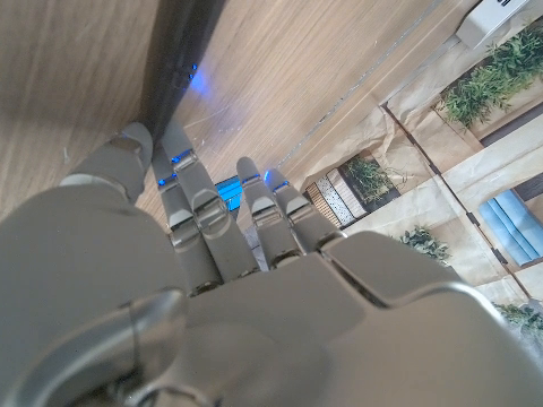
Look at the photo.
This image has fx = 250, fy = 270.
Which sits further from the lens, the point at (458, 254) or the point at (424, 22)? the point at (458, 254)
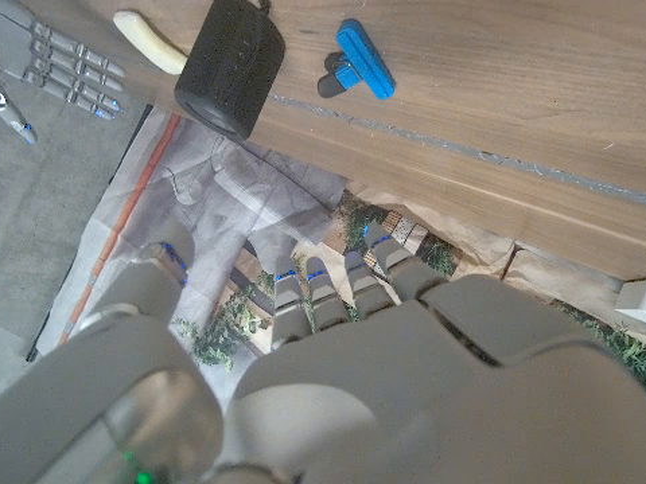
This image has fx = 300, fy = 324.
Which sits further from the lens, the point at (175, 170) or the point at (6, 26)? the point at (175, 170)
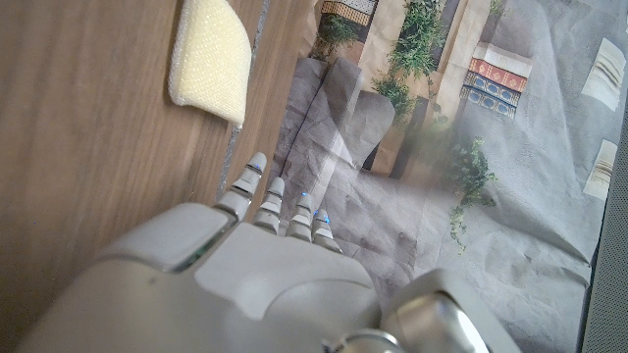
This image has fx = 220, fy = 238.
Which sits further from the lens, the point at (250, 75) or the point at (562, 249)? the point at (562, 249)
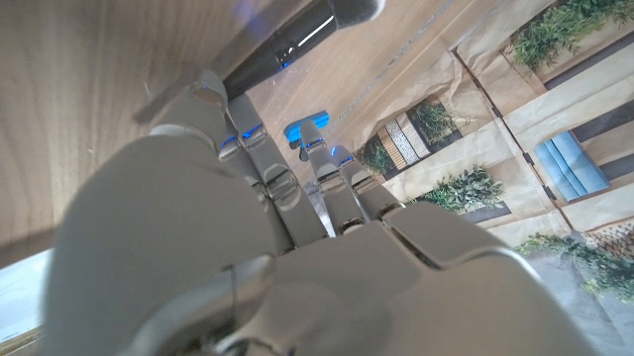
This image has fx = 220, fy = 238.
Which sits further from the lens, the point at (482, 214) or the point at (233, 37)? the point at (482, 214)
